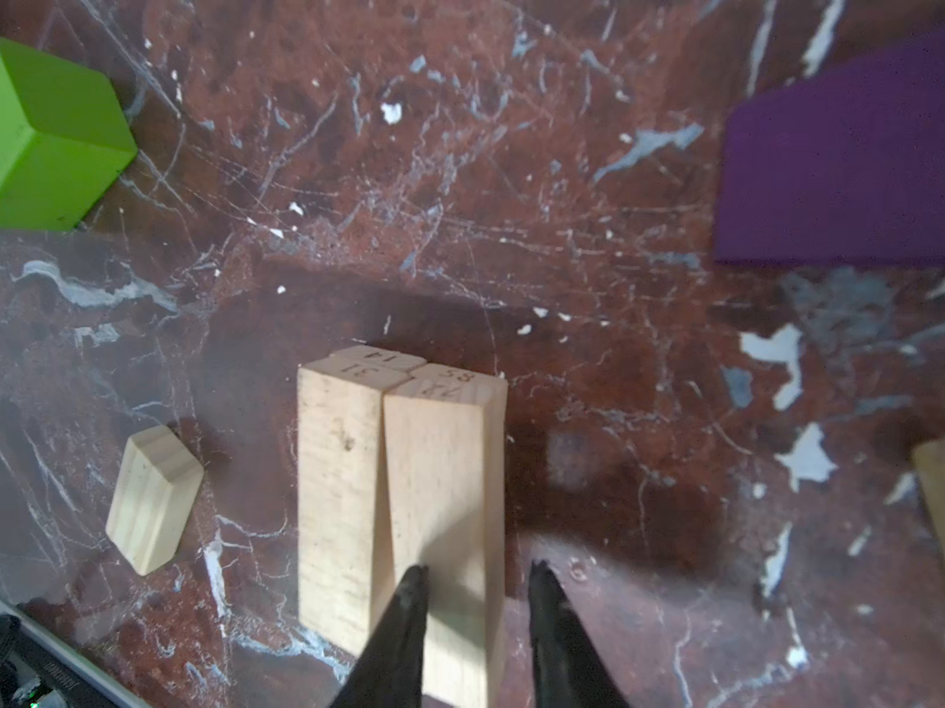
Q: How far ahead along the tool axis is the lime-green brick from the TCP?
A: 8.2 cm.
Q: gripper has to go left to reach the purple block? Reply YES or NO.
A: NO.
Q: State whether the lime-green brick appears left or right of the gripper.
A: Left.
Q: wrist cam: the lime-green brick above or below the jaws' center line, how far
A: Up: 8.7 cm.
